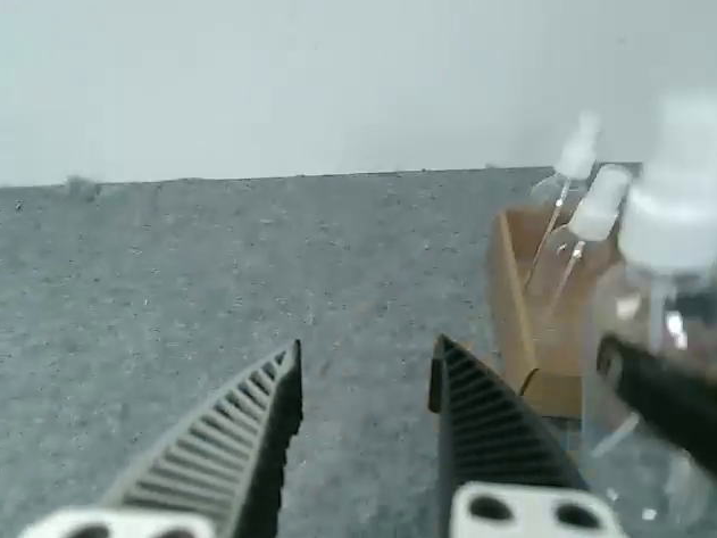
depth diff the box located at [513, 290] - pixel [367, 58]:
-12 cm
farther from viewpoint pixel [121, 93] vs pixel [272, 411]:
pixel [121, 93]
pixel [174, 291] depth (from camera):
39 cm
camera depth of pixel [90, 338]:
36 cm
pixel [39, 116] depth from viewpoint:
48 cm
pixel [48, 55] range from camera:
44 cm
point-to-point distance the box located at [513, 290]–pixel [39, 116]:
45 cm
